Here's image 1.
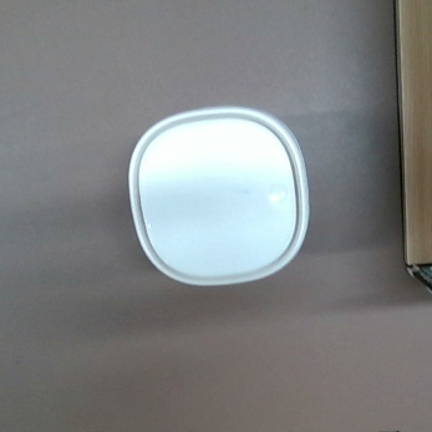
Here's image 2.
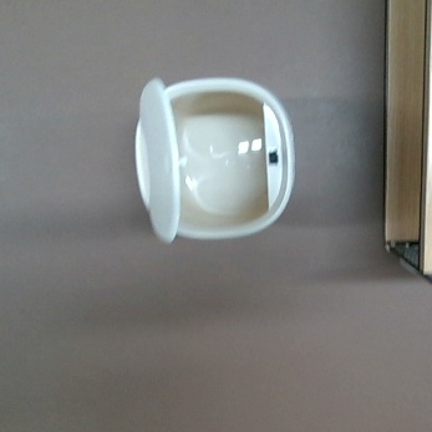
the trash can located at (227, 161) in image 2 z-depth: 532 mm
